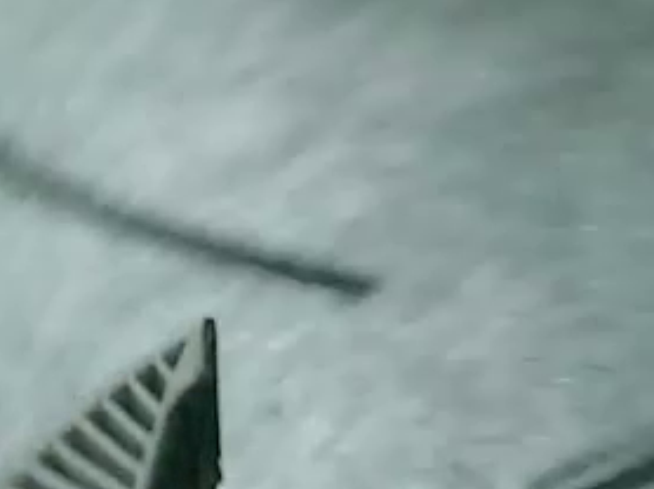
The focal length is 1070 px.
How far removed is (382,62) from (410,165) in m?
0.020

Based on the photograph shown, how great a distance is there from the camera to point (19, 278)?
215mm

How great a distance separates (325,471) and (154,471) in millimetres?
121

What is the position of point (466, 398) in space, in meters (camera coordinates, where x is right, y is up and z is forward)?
(0.027, -0.030, 0.212)

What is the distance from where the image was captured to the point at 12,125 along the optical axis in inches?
8.11

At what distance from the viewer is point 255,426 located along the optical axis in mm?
219

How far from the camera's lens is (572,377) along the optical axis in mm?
208

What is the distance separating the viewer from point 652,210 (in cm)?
19.7

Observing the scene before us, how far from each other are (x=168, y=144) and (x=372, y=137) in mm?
39

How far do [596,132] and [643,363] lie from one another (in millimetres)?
46

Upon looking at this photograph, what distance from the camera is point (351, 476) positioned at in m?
0.219

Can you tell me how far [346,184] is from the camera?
7.93 inches

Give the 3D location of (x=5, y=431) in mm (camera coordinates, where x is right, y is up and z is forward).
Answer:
(-67, -39, 224)

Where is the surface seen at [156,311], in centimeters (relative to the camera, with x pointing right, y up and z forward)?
(-3.4, -1.3, 21.4)

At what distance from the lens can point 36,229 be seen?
0.211 metres

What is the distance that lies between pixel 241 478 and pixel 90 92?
0.277ft

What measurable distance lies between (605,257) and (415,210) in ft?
0.119

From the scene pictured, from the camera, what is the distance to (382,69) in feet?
0.638
